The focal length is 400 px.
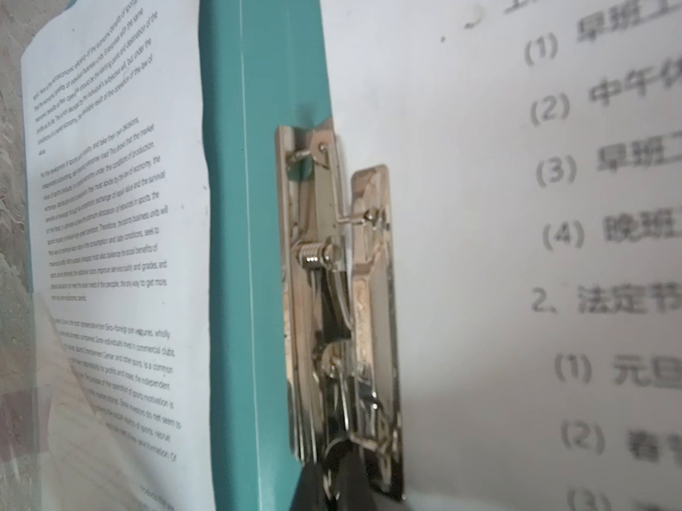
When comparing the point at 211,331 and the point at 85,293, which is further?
the point at 85,293

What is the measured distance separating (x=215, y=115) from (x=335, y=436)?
0.323 feet

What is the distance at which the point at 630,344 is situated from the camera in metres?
0.064

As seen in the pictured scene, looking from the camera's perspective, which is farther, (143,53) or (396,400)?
(143,53)

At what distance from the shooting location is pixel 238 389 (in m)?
0.124

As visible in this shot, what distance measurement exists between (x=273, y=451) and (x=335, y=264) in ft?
0.192

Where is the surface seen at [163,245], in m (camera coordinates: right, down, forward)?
(-0.069, -0.004, 0.150)

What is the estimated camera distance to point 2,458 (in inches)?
12.56

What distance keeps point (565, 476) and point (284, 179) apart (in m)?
0.080

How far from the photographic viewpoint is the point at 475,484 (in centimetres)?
7.9

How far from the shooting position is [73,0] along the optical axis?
0.678 feet

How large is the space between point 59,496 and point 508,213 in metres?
0.290

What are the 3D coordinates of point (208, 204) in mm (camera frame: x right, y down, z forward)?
(-45, -16, 131)

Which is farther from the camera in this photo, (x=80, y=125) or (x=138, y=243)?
(x=80, y=125)

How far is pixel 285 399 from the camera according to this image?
0.112m

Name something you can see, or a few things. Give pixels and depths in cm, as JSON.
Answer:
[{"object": "metal clip", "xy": [334, 276], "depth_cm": 9.6}]

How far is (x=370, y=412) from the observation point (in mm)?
91

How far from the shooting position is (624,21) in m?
0.064
